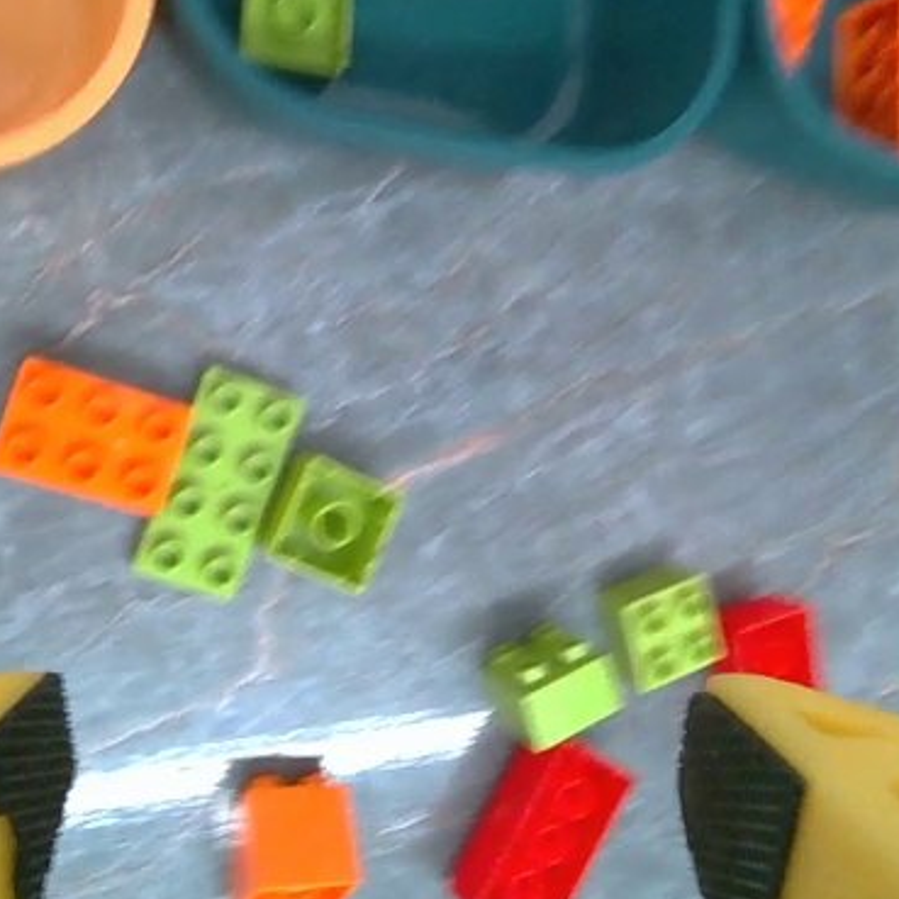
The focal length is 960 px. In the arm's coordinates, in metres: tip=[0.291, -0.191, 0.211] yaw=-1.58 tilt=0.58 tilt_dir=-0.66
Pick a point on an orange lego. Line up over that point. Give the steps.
Orange lego: at (86, 434)
Where the gripper would land: (141, 490)
Offset right in the image ~ -0.014 m
Offset up in the image ~ 0.016 m
Image right, in the arm's axes = (cos(yaw), sin(yaw)) = (cos(-1.58), sin(-1.58)) = (-0.009, -1.000)
Image up, in the arm's axes = (-sin(yaw), cos(yaw)) = (1.000, -0.009)
Move = offset right * image right + offset up * image up = -0.014 * (-0.009, -1.000) + 0.016 * (1.000, -0.009) = (0.016, 0.014) m
Target = tip + move = (0.291, -0.191) + (0.016, 0.014) = (0.307, -0.177) m
Distance to move = sqrt(0.016**2 + 0.014**2) = 0.021 m
Already lined up (within 0.02 m)? 0.021 >= 0.02, so no
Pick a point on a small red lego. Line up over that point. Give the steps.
Small red lego: at (556, 800)
Where the gripper would land: (141, 490)
Offset right in the image ~ 0.129 m
Offset up in the image ~ -0.108 m
Image right, in the arm's axes = (cos(yaw), sin(yaw)) = (cos(-1.58), sin(-1.58)) = (-0.009, -1.000)
Image up, in the arm's axes = (-sin(yaw), cos(yaw)) = (1.000, -0.009)
Move = offset right * image right + offset up * image up = 0.129 * (-0.009, -1.000) + (-0.108) * (1.000, -0.009) = (-0.109, -0.128) m
Target = tip + move = (0.291, -0.191) + (-0.109, -0.128) = (0.182, -0.319) m
Distance to move = sqrt((-0.109)**2 + (-0.128)**2) = 0.168 m
Already lined up (within 0.02 m)? 0.168 >= 0.02, so no
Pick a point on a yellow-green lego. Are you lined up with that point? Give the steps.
Yellow-green lego: at (551, 683)
Where the gripper would land: (141, 490)
Offset right in the image ~ 0.122 m
Offset up in the image ~ -0.066 m
Image right, in the arm's axes = (cos(yaw), sin(yaw)) = (cos(-1.58), sin(-1.58)) = (-0.009, -1.000)
Image up, in the arm's axes = (-sin(yaw), cos(yaw)) = (1.000, -0.009)
Move = offset right * image right + offset up * image up = 0.122 * (-0.009, -1.000) + (-0.066) * (1.000, -0.009) = (-0.067, -0.121) m
Target = tip + move = (0.291, -0.191) + (-0.067, -0.121) = (0.224, -0.312) m
Distance to move = sqrt((-0.067)**2 + (-0.121)**2) = 0.138 m
Lined up (within 0.02 m)? 0.138 >= 0.02, so no
